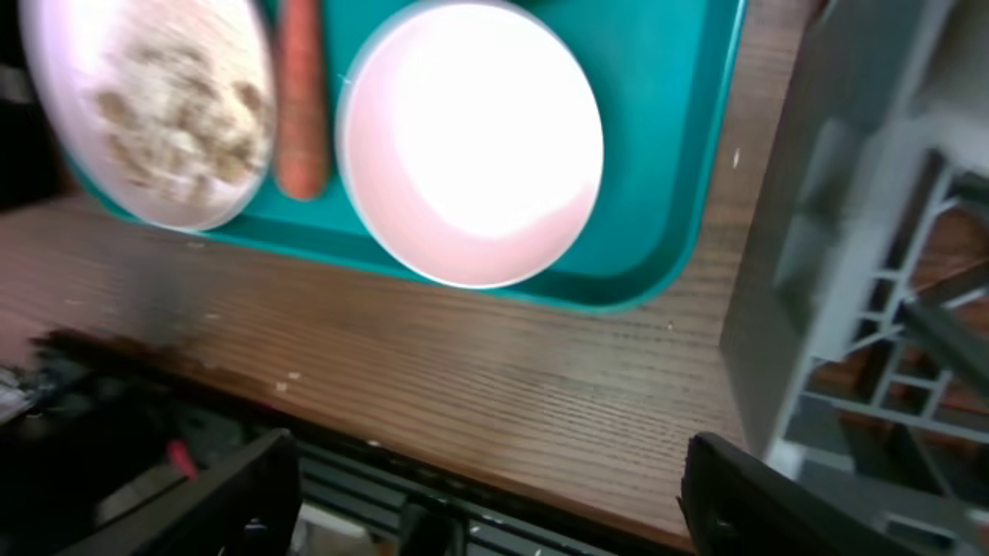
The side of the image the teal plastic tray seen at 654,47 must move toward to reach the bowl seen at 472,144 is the left.
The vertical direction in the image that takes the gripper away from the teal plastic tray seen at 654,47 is down.
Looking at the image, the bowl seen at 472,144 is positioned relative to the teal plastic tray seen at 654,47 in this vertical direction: down.
